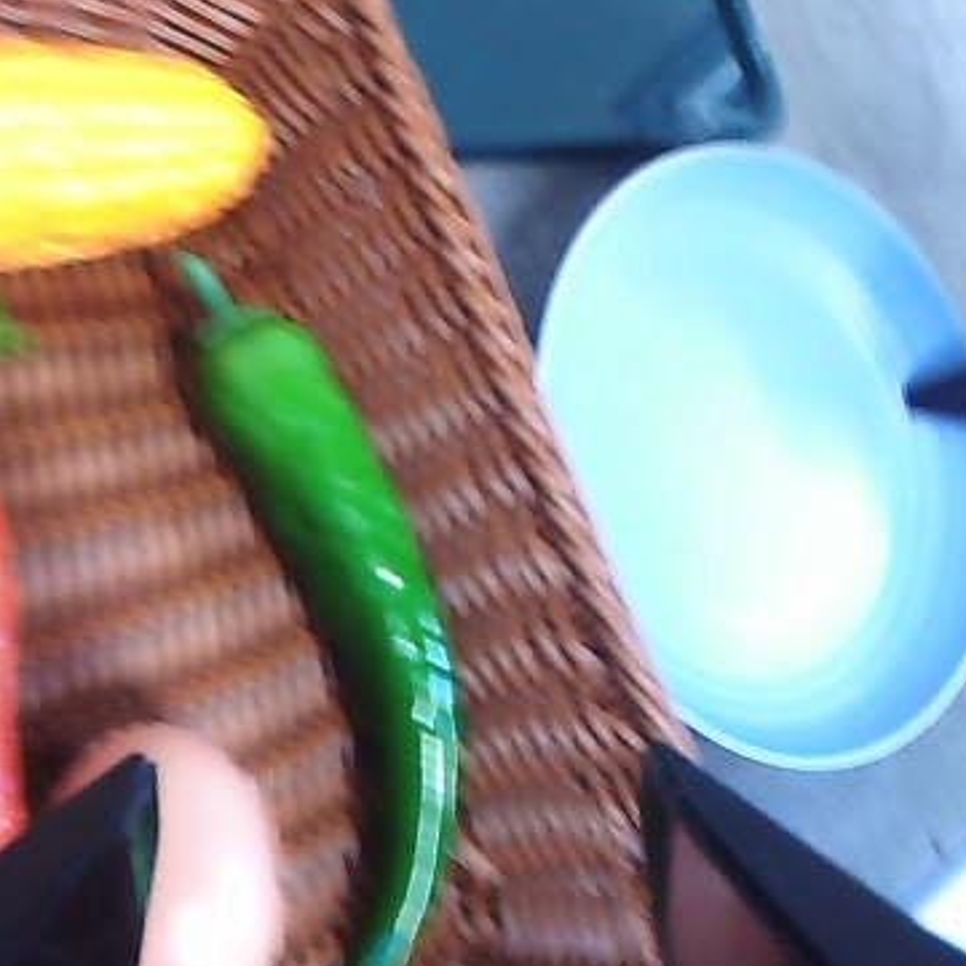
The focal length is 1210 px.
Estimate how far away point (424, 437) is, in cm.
30.1
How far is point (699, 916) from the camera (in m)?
0.105
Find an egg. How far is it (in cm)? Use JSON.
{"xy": [212, 916], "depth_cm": 22.0}
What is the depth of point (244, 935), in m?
0.224
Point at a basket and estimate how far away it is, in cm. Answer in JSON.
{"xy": [164, 611], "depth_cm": 27.7}
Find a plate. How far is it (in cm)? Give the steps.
Location: (801, 531)
Endpoints: (669, 157), (907, 739)
Span in the image = √((907 − 669)² + (739 − 157)²) = 629 px
Real span ≈ 21.4 cm
Distance from the camera = focal length × real span ÷ span in the image = 1210 × 21.4 ÷ 629 = 41.2 cm
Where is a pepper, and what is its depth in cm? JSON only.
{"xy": [284, 416], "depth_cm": 27.6}
